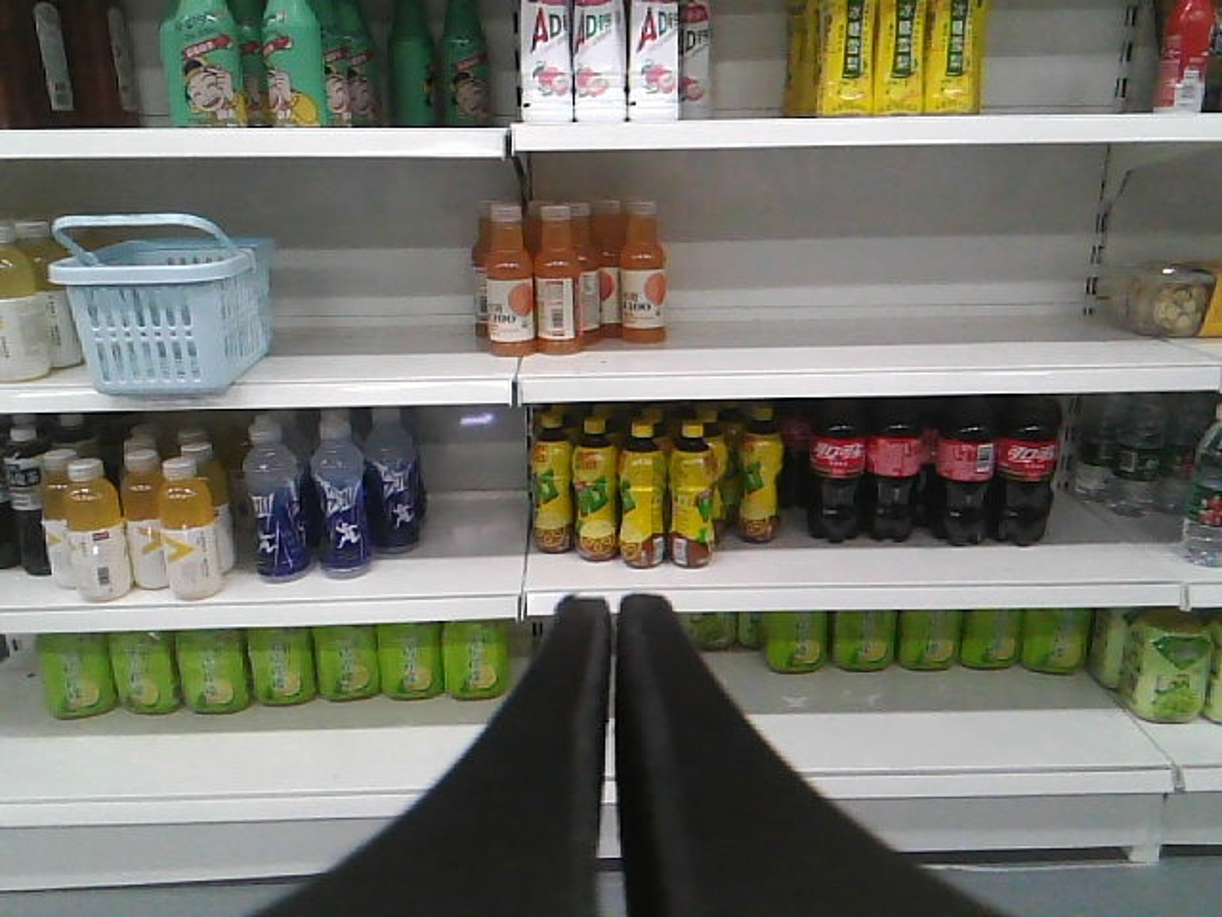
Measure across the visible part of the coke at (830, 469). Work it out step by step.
Actual span ≈ 7.5 cm
Endpoints: (811, 469), (864, 471)
Apparent span = √((864 − 811)² + (471 − 469)²) = 53 px
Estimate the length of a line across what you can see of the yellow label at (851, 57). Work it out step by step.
Actual span ≈ 6.1 cm
Endpoints: (819, 57), (870, 58)
Apparent span = √((870 − 819)² + (58 − 57)²) = 51 px
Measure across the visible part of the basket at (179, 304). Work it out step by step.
Actual span ≈ 24.1 cm
Endpoints: (71, 304), (270, 304)
Apparent span = 270 − 71 = 199 px
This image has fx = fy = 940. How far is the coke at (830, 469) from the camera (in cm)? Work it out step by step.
Depth = focal length × actual span / apparent span = 940 × 7.5 / 53 = 133.0 cm
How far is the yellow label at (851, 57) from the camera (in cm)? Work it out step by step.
Depth = focal length × actual span / apparent span = 940 × 6.1 / 51 = 112.4 cm
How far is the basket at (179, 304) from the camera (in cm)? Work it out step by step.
Depth = focal length × actual span / apparent span = 940 × 24.1 / 199 = 113.8 cm
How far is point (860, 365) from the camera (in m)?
1.200
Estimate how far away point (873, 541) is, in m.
1.380
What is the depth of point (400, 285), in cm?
146.3
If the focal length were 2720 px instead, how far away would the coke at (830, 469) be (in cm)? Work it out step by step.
Depth = focal length × actual span / apparent span = 2720 × 7.5 / 53 = 384.9 cm
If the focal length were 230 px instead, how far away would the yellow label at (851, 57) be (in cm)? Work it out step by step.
Depth = focal length × actual span / apparent span = 230 × 6.1 / 51 = 27.5 cm
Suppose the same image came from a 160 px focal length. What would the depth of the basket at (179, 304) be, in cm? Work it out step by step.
Depth = focal length × actual span / apparent span = 160 × 24.1 / 199 = 19.4 cm
